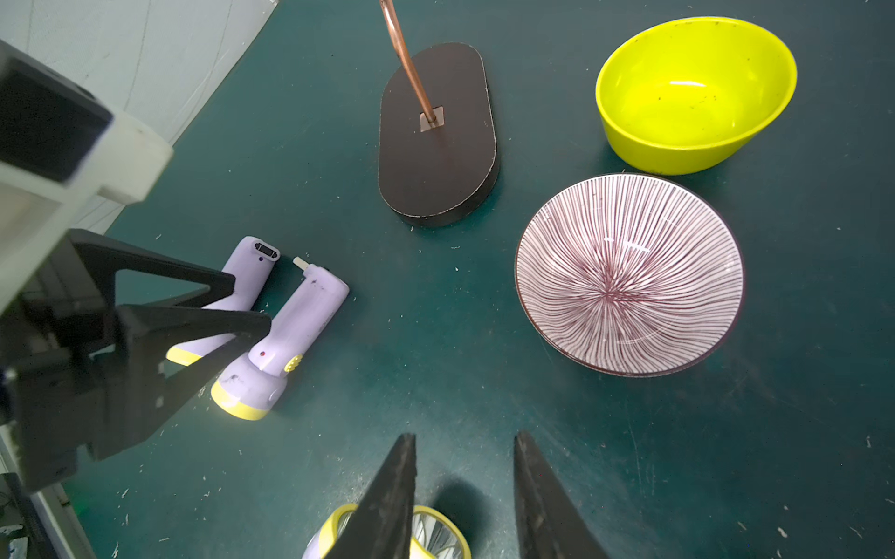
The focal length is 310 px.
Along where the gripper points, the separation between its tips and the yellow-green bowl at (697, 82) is 24 cm.
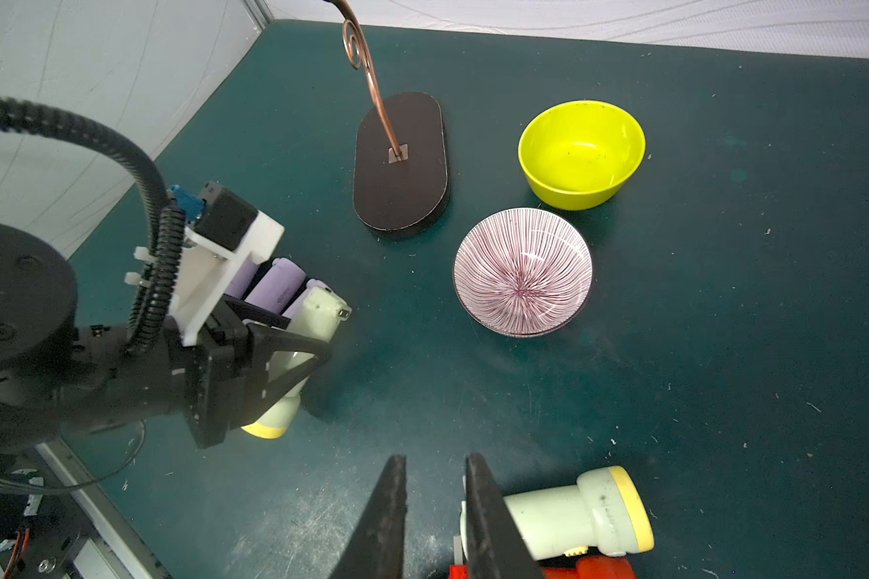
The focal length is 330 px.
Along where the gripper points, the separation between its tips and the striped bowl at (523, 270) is 24 cm.
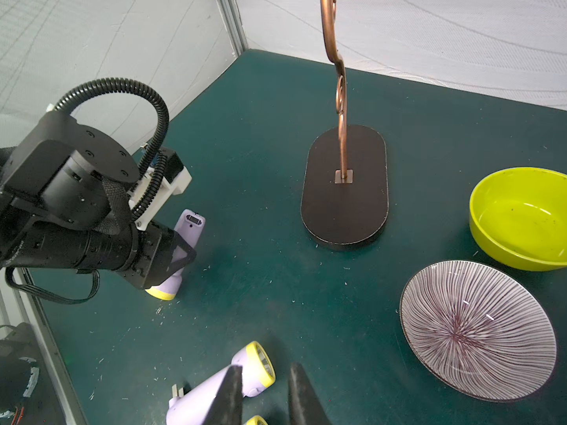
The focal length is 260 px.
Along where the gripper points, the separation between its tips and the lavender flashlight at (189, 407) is 11 cm.
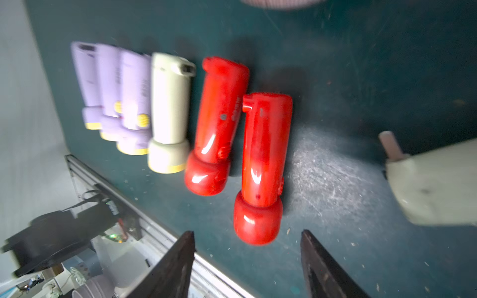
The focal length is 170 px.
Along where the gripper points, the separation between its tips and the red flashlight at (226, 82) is 8 cm.
